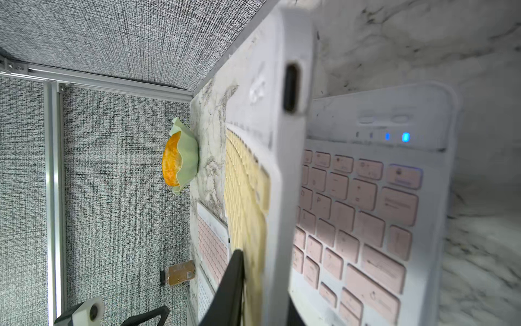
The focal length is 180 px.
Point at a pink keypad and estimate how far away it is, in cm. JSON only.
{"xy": [337, 181], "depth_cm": 12.0}
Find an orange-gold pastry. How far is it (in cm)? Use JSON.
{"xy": [172, 161], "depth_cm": 51.0}
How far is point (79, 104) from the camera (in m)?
0.598
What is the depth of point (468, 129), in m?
0.089
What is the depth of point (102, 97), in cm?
62.6
